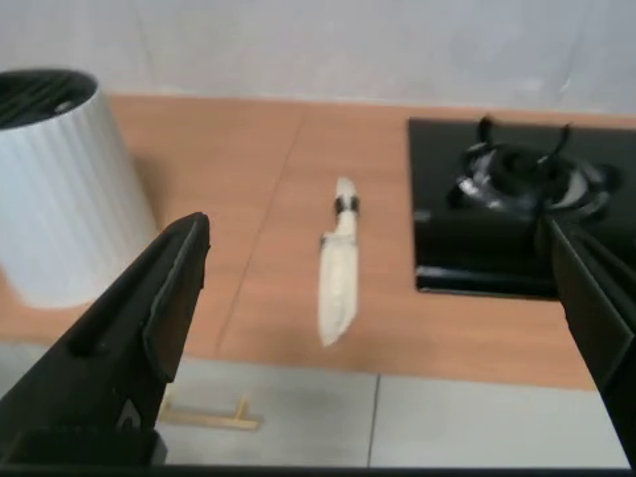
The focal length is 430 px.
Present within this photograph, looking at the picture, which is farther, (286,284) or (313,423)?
(286,284)

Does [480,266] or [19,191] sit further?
[480,266]

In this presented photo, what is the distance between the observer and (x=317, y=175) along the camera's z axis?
608 millimetres

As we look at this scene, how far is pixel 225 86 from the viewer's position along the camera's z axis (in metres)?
0.816

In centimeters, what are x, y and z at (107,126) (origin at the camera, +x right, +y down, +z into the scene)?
(-19.4, -10.4, 41.2)

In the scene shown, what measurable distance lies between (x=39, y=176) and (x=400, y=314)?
1.137 ft

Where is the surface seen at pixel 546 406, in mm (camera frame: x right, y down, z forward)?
(202, 148, 369)

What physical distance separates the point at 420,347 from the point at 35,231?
366 millimetres

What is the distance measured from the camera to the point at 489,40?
74.3 cm

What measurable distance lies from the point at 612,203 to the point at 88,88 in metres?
0.631

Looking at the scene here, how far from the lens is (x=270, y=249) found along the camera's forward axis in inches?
19.88

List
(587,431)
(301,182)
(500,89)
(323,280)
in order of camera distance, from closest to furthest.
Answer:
(587,431)
(323,280)
(301,182)
(500,89)

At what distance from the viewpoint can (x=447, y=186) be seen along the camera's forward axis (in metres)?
0.579

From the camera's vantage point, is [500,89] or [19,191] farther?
[500,89]

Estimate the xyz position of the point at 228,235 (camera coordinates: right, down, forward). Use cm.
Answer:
(-10.5, -0.4, 52.3)

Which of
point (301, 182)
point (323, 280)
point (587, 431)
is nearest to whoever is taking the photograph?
point (587, 431)

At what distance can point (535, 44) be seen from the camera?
2.416 ft

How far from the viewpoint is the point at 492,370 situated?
39.3 cm

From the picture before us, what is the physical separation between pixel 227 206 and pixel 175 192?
7.8 cm

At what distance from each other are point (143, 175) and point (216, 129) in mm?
149

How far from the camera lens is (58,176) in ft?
1.249

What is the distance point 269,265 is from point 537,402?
11.66 inches

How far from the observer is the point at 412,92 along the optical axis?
81.9 cm
